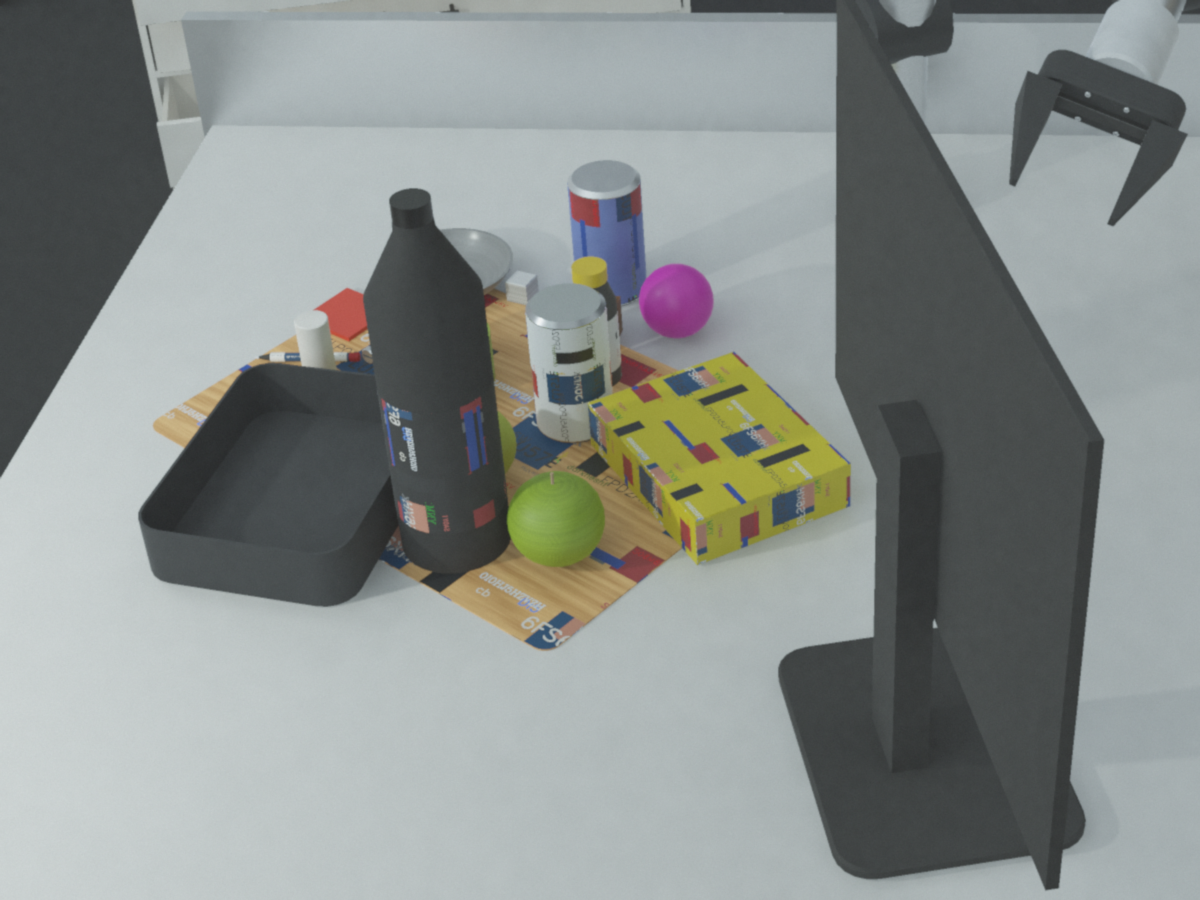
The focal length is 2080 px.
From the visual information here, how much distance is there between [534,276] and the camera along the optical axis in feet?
6.296

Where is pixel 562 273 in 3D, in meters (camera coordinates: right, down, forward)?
(-0.035, -0.167, 1.964)

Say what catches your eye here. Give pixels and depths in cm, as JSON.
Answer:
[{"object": "bin", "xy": [278, 490], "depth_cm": 171.7}, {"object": "ball", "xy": [676, 300], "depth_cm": 181.9}]

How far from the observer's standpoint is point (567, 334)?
1676 millimetres

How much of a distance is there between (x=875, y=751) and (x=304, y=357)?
65.9cm

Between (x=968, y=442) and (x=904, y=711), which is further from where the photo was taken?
(x=904, y=711)

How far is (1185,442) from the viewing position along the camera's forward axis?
1.696 m

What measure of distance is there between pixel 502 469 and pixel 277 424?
27.6cm

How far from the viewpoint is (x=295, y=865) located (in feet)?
4.573

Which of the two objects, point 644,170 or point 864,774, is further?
point 644,170

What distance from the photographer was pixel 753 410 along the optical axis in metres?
1.692

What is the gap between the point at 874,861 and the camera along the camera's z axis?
53.17 inches

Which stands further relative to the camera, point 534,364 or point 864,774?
point 534,364

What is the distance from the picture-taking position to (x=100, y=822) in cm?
143.7

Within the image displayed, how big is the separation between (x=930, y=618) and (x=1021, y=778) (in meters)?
0.178

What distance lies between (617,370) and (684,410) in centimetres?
12.6

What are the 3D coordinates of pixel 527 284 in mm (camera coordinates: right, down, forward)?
(-67, -152, 1910)

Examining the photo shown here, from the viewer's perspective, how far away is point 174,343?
191.1 centimetres
